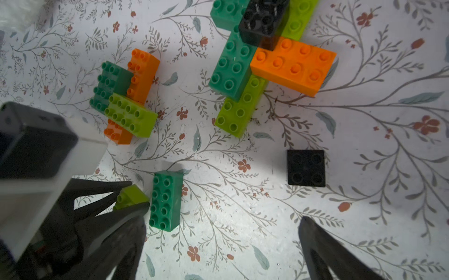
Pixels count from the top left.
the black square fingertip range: 9.5 cm.
